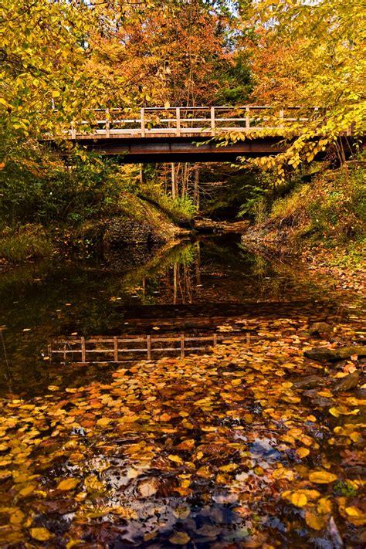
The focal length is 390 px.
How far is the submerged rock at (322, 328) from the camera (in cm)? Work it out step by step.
Endpoints: (309, 328), (333, 328)
Physical size: about 38.0 cm
Apparent size = 333 - 309 = 24 px
Distance from the camera = focal length * physical size / apparent size = 390 * 38.0 / 24 = 617.5 cm
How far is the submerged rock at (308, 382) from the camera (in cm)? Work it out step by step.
Endpoints: (293, 384), (322, 377)
Physical size: about 34.4 cm
Apparent size = sqrt((322 - 293)^2 + (384 - 377)^2) = 30 px
Distance from the camera = focal length * physical size / apparent size = 390 * 34.4 / 30 = 447.2 cm
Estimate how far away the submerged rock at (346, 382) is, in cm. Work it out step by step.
Endpoints: (333, 390), (359, 375)
Physical size: about 33.1 cm
Apparent size = sqrt((359 - 333)^2 + (390 - 375)^2) = 30 px
Distance from the camera = focal length * physical size / apparent size = 390 * 33.1 / 30 = 430.3 cm
